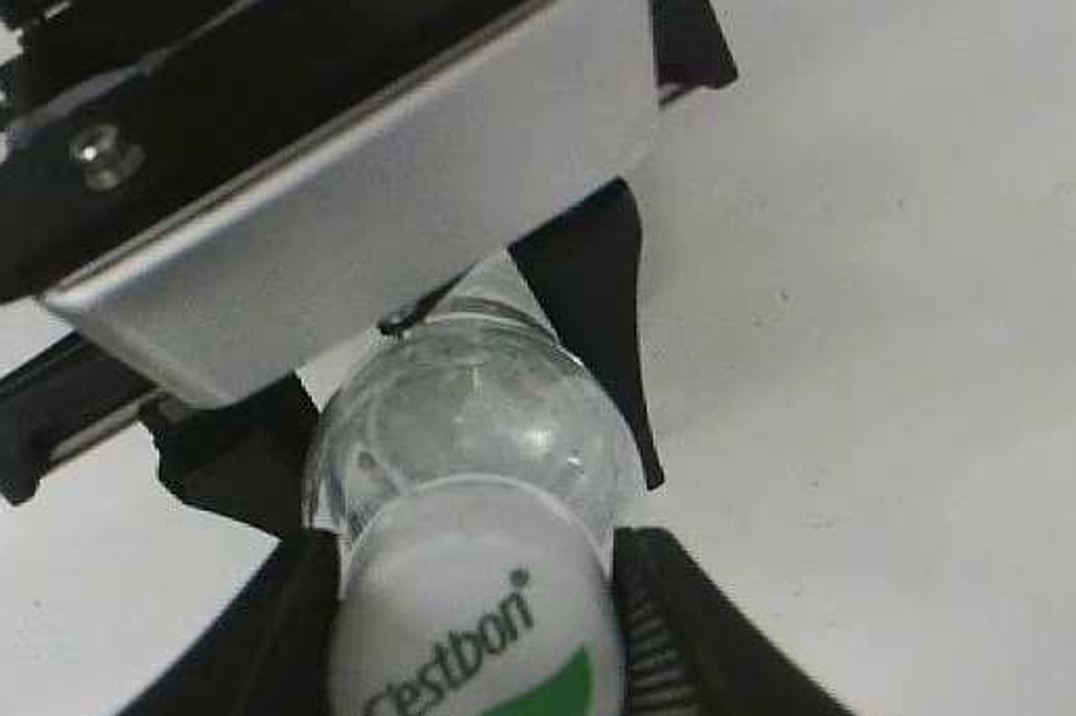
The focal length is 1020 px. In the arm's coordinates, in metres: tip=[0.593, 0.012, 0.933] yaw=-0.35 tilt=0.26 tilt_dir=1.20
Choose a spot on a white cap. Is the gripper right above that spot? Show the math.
White cap: at (467, 685)
Where the gripper would land: (479, 607)
Gap right in the image ≈ -0.002 m
Gap up in the image ≈ 0.002 m
Image right, in the arm's axes = (cos(yaw), sin(yaw)) = (cos(-0.35), sin(-0.35)) = (0.939, -0.343)
Image up, in the arm's axes = (-sin(yaw), cos(yaw)) = (0.343, 0.939)
Move = gap right × image right + gap up × image up = -0.002 × (0.939, -0.343) + 0.002 × (0.343, 0.939) = (-0.001, 0.003) m
Goal = tip + move = (0.593, 0.012) + (-0.001, 0.003) = (0.592, 0.015) m
Length of the move = √((-0.001)² + 0.003²) = 0.003 m
Lined up (within 0.02 m)? 0.003 < 0.02, so yes
